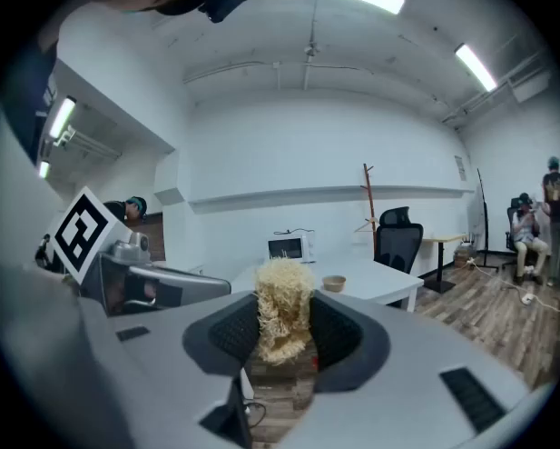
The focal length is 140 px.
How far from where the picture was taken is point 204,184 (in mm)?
1523

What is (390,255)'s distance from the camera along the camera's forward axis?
0.978 meters

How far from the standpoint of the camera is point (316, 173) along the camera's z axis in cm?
148.7

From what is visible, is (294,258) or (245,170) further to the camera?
(245,170)

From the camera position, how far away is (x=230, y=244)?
5.298 ft

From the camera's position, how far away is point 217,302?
0.076 metres

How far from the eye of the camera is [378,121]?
1.501m

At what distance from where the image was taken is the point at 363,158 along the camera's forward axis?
4.858 ft

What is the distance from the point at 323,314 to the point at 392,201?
7.165ft

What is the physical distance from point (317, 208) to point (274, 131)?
3.662ft

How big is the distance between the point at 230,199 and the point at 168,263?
1168mm

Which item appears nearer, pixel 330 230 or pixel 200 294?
pixel 200 294

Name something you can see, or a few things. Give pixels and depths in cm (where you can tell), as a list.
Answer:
- bowl (334, 284)
- scrubber (282, 309): 9.5 cm

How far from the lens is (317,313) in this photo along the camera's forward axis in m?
0.092

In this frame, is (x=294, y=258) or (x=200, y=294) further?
(x=294, y=258)

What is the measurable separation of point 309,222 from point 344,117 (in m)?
1.578

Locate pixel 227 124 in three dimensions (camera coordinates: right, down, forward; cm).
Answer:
(-72.7, -136.4, 156.1)

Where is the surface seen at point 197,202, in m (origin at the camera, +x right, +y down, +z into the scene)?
(-1.036, -0.276, 1.566)
